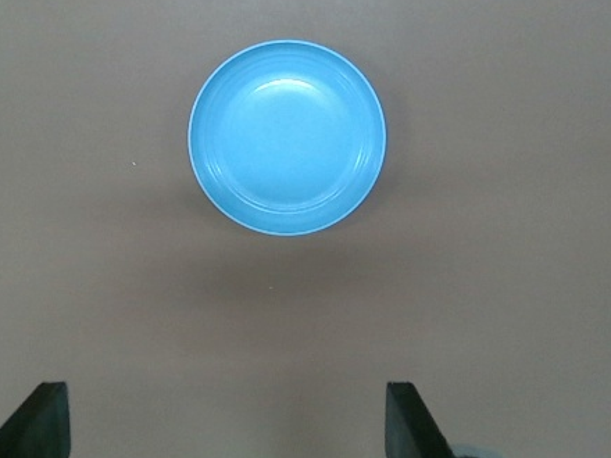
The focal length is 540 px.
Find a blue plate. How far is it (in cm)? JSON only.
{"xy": [288, 121], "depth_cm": 55.3}
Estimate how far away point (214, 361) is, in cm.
62.1
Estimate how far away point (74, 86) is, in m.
0.559
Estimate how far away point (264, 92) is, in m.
0.548
